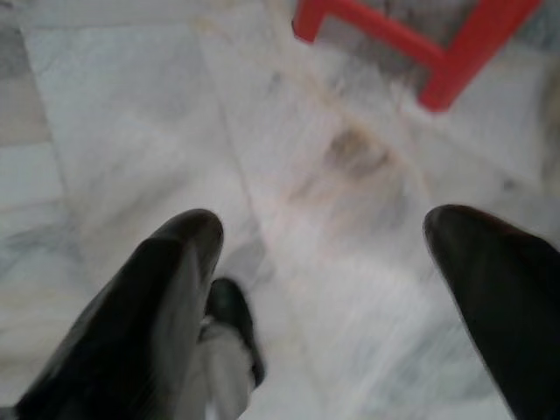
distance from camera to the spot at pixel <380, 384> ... 62.0cm
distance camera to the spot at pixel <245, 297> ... 63.4cm
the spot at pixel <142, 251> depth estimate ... 7.1cm
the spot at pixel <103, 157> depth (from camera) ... 66.3cm
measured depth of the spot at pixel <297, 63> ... 67.9cm
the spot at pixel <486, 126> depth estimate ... 66.7cm
